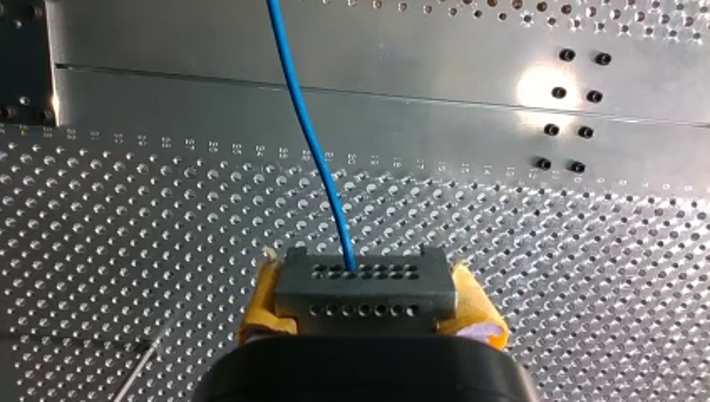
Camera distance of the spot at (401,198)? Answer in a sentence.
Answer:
It's roughly 45.0 cm from the lens.
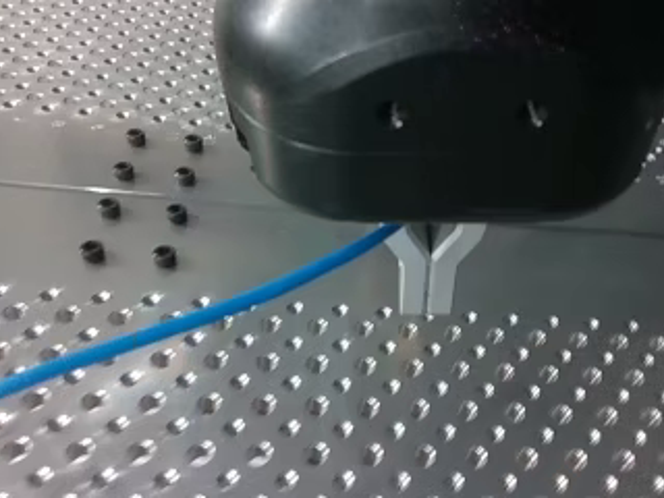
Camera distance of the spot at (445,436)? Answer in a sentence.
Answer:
It's roughly 23.6 cm from the lens.
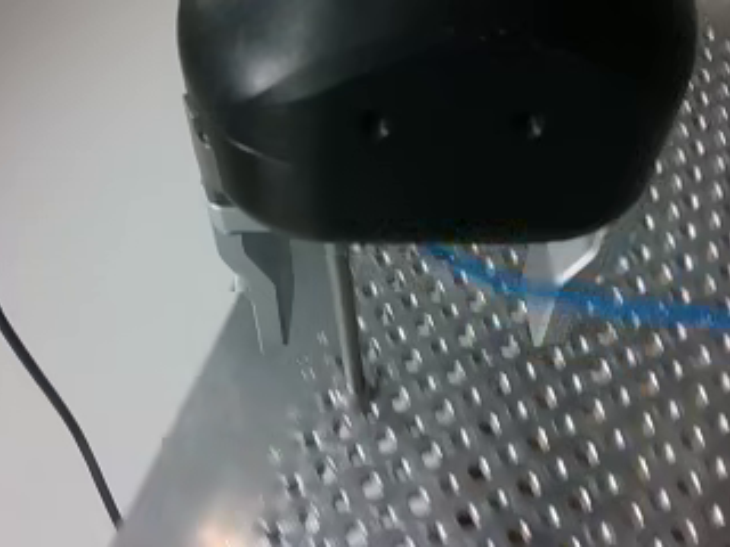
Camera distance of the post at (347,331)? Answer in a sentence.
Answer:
It's roughly 26.5 cm from the lens.
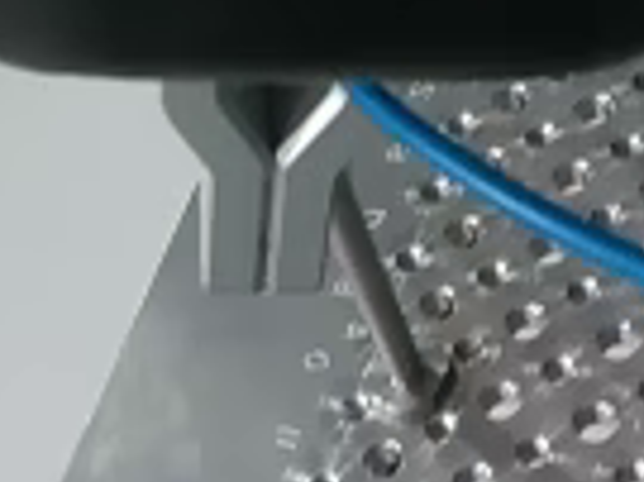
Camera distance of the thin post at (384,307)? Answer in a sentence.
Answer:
It's roughly 29.5 cm from the lens.
